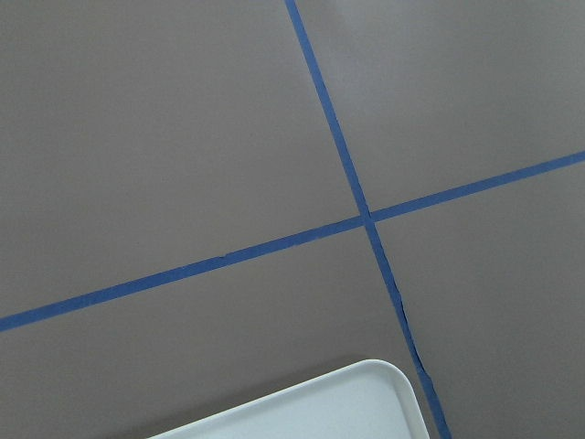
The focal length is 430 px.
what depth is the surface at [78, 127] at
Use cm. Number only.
36.6

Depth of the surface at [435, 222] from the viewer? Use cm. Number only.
39.6

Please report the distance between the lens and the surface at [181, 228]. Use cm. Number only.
35.9

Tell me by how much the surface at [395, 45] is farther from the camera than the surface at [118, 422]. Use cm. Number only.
11.8

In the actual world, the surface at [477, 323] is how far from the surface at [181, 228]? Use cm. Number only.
27.3

